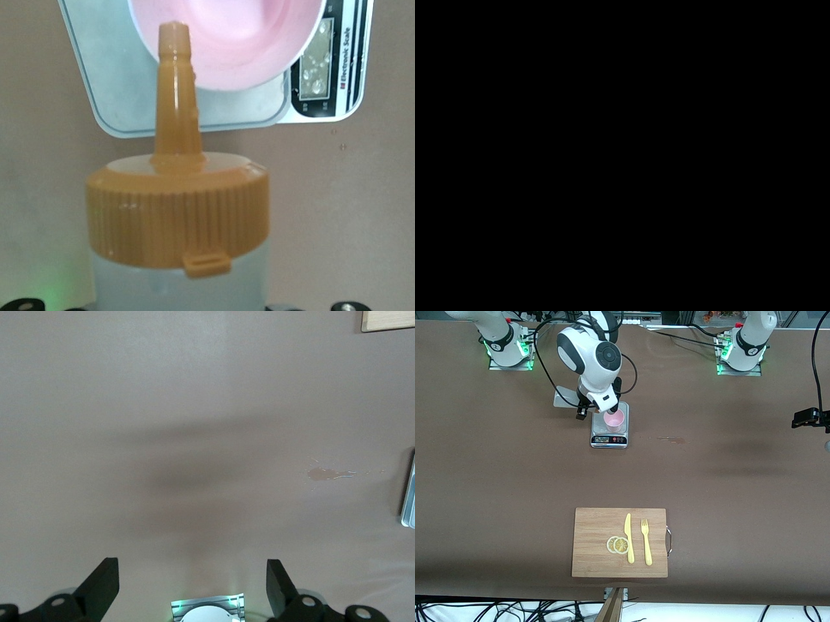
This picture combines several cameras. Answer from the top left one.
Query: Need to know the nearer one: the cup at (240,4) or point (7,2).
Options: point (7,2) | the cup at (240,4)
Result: the cup at (240,4)
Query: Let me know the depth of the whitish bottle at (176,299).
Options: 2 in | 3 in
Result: 3 in
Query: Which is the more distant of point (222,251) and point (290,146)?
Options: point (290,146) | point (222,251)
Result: point (290,146)
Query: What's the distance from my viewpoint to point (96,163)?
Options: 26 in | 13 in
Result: 13 in
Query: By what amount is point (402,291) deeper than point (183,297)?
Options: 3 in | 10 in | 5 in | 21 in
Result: 10 in
